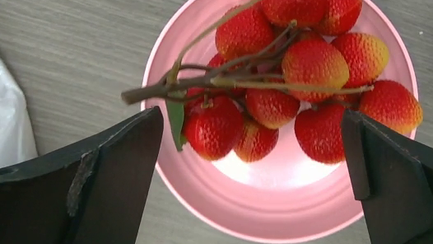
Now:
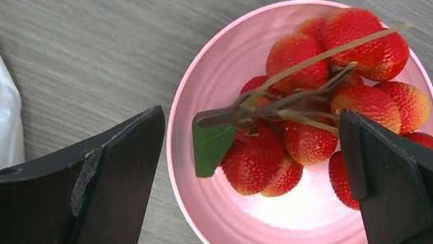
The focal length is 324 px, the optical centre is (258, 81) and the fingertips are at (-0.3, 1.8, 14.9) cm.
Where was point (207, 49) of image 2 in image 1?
[166, 31]
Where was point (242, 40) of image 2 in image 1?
[205, 17]
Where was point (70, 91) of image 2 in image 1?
[64, 86]
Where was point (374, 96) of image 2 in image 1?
[314, 50]
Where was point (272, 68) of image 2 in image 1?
[219, 39]
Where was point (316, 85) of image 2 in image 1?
[258, 49]
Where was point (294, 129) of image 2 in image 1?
[250, 95]
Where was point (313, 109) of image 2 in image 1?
[261, 72]
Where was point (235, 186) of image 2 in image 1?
[197, 154]
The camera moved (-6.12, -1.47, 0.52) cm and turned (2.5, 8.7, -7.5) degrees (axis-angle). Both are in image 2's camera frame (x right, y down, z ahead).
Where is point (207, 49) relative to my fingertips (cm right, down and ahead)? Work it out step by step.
In image 1: (166, 31)
Lens distortion: small
With the camera's turn undone = (166, 31) rotated by (-2.5, -8.7, 7.5) degrees = (118, 28)
Shift in x = 118 − 207 = -89 px
Pixels from centre = 118 − 258 = -140 px
Depth = (focal length × move right − pixels from centre × move ahead) / shift = (324 × (-6.12) − (-140) × 0.52) / (-89) = (-1982.88 − (-72.8)) / (-89) = -1910.08 / (-89) = 21.5 cm
Right of the camera = (x − centre x) × depth / focal length = (207 − 258) × 21.5 / 324 = -3.4 cm
Down from the camera = (y − centre y) × depth / focal length = (49 − 81) × 21.5 / 324 = -2.1 cm
From the fingertips = (right, down, depth) − fingertips = (-3.4, -2.1, 21.5) − (-0.3, 1.8, 14.9) = (-3.1, -3.9, 6.6) cm
If I closed now, would that point be between the fingertips? no
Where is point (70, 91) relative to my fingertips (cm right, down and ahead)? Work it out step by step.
In image 1: (64, 86)
Lens distortion: small
With the camera's turn undone = (64, 86) rotated by (-2.5, -8.7, 7.5) degrees = (-10, 70)
Shift in x = -10 − 70 = -80 px
Pixels from centre = -10 − 258 = -268 px
Depth = (focal length × move right − pixels from centre × move ahead) / shift = (324 × (-6.12) − (-268) × 0.52) / (-80) = (-1982.88 − (-139.36)) / (-80) = -1843.52 / (-80) = 23.0 cm
Right of the camera ≈ -13.5 cm
Down from the camera ≈ 0.7 cm
From the fingertips = (right, down, depth) − fingertips = (-13.5, 0.7, 23.0) − (-0.3, 1.8, 14.9) = (-13.2, -1.1, 8.1) cm
If I closed now, would that point be between the fingertips? no
